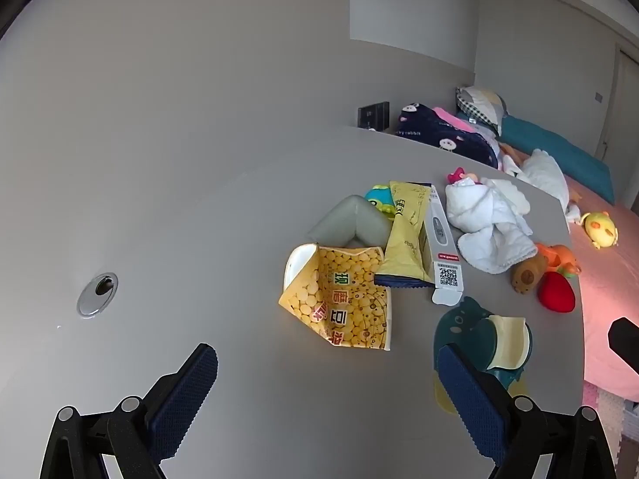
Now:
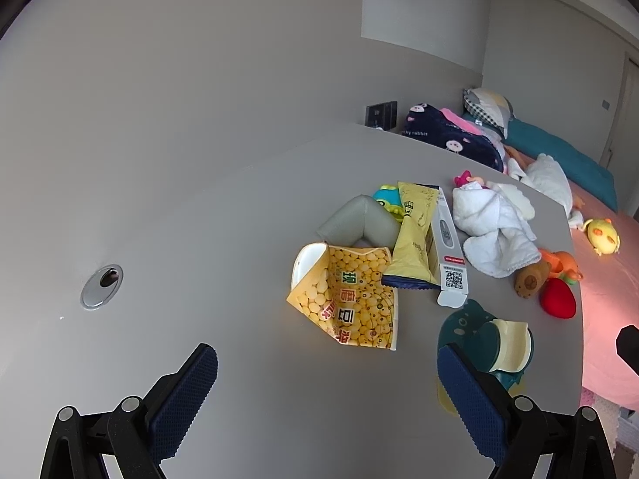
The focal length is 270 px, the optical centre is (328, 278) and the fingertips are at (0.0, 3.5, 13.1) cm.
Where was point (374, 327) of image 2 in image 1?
[367, 327]
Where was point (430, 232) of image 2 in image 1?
[423, 230]
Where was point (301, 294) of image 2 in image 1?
[292, 297]
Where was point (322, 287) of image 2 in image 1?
[313, 288]
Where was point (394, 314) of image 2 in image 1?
[387, 314]
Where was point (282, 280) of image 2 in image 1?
[274, 283]
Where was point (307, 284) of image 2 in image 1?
[298, 286]
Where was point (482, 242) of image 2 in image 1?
[477, 238]
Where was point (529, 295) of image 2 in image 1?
[526, 290]
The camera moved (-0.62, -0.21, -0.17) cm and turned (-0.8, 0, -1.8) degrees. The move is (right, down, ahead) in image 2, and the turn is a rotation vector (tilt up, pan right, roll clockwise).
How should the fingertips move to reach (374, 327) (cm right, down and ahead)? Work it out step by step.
Same point in image 1: (367, 327)
Lens distortion: small
Corrected for the turn = (367, 327) rotated by (0.8, 0, 1.8) degrees = (365, 324)
Shift in x = 365 - 374 = -9 px, too small to triangulate
Depth by eye: about 18.2 cm
Right of the camera = (x - centre x) * depth / focal length = (374 - 328) * 18.2 / 270 = 3.1 cm
Down from the camera = (y - centre y) * depth / focal length = (327 - 278) * 18.2 / 270 = 3.3 cm
Offset = (right, down, depth) - fingertips = (3.1, 3.3, 18.2) - (0.0, 3.5, 13.1) = (3.1, -0.2, 5.1) cm
Between the fingers? no
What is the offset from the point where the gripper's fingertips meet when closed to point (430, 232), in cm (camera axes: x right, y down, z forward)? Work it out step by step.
Same point in image 1: (423, 230)
Lens distortion: small
Corrected for the turn = (423, 230) rotated by (0.8, 0, 1.8) degrees = (425, 229)
Shift in x = 425 - 430 = -5 px, too small to triangulate
Depth by eye: about 24.7 cm
Right of the camera: about 9.9 cm
Down from the camera: about -4.5 cm
Offset = (right, down, depth) - fingertips = (9.9, -4.5, 24.7) - (0.0, 3.5, 13.1) = (9.9, -8.0, 11.6) cm
Between the fingers? no
